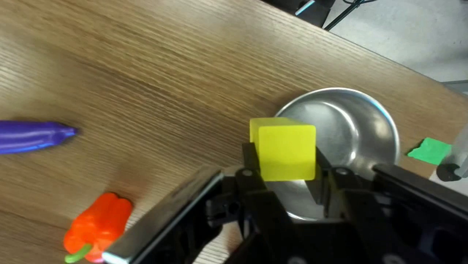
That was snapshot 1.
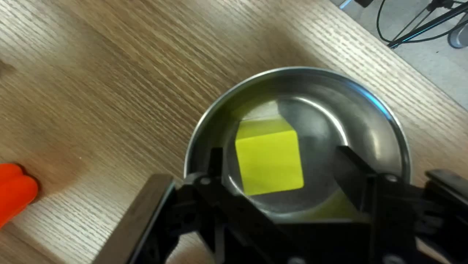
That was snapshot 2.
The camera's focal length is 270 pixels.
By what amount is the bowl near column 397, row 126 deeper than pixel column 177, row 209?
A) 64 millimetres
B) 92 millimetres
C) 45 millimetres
C
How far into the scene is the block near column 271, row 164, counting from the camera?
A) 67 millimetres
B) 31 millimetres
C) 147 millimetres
C
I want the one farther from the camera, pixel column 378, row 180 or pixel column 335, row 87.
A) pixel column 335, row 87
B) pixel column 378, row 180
A
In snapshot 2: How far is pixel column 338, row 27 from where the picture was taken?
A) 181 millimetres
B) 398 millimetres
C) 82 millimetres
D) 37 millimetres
A
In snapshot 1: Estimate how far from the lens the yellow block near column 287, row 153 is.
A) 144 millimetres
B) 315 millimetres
A
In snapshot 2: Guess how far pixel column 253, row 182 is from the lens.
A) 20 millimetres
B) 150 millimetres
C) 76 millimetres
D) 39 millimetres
B
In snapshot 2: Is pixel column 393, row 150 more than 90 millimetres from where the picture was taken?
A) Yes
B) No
A
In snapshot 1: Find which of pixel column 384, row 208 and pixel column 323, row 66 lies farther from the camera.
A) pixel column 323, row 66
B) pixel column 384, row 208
A
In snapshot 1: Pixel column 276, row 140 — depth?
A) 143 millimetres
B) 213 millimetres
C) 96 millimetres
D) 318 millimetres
A
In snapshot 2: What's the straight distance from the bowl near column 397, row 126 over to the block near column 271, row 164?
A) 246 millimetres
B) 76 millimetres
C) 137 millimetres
B
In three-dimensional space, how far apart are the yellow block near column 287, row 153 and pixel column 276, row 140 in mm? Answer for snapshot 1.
9 millimetres
